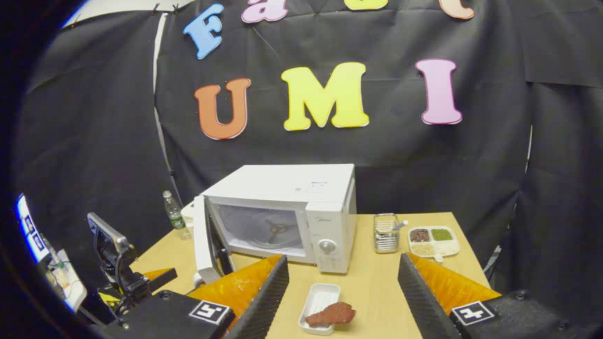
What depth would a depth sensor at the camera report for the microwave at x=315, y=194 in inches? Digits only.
21.1

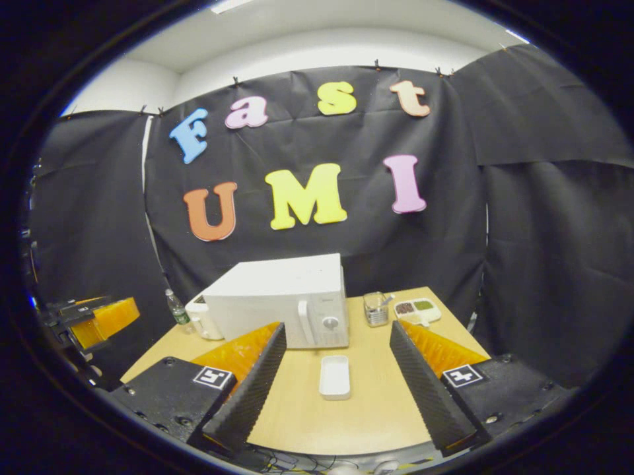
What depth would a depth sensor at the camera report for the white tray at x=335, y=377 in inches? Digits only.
16.9

